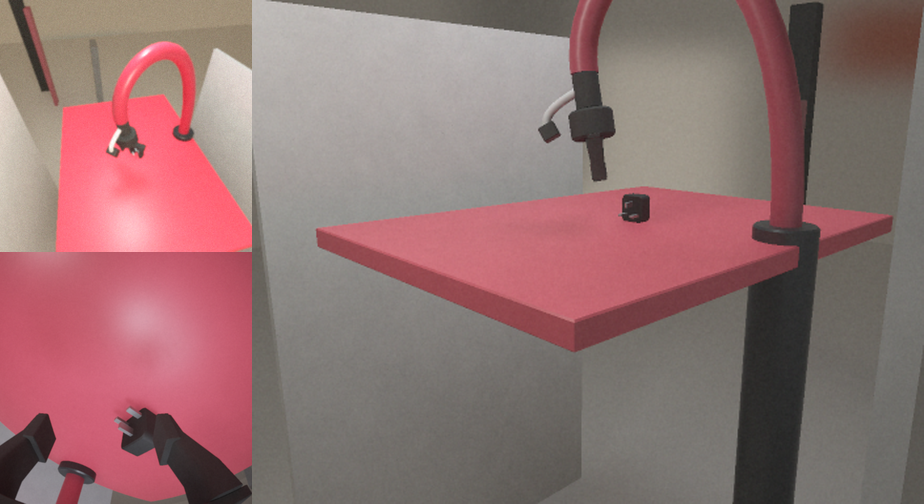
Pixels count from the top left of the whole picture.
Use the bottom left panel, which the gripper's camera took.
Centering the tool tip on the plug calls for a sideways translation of 3.1 cm to the right.
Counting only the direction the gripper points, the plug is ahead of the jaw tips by 3.8 cm.
